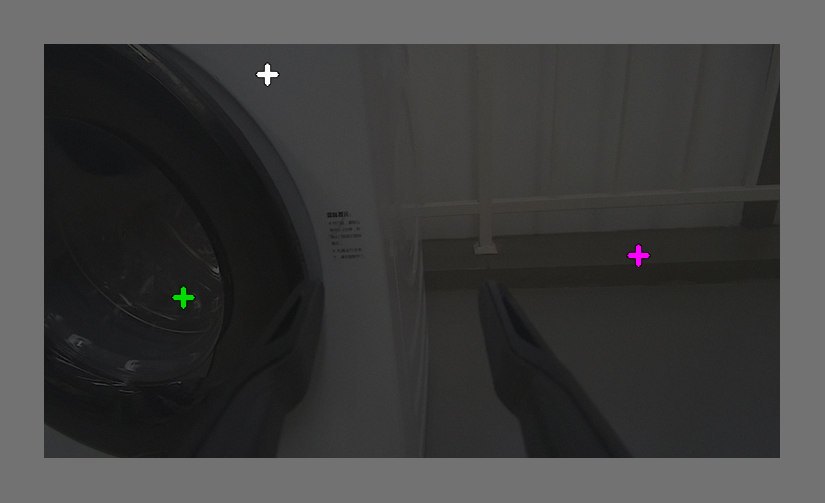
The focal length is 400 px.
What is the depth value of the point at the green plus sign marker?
440 mm or so.
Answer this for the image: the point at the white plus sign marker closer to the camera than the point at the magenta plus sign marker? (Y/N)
Y
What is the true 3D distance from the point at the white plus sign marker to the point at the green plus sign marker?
284 mm
